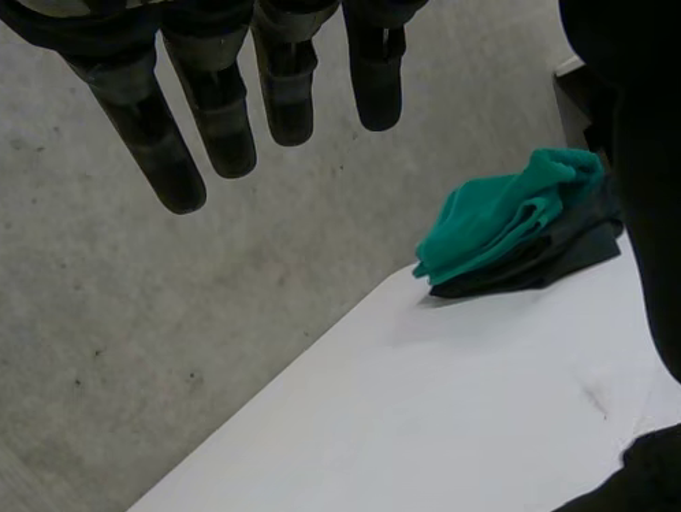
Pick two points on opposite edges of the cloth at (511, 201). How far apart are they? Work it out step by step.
Actual size: about 23.2 cm
Edges: (420, 260), (589, 152)
Size in the image = sqrt((589 - 420)^2 + (260 - 152)^2) = 201 px
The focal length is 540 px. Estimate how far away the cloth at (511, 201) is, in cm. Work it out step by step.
Depth = focal length * actual size / size in the image = 540 * 23.2 / 201 = 62.3 cm
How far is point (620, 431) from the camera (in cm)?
34.7
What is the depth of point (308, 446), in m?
0.536
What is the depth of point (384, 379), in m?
0.586
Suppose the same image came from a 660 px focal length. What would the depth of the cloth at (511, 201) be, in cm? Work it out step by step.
Depth = focal length * actual size / size in the image = 660 * 23.2 / 201 = 76.2 cm
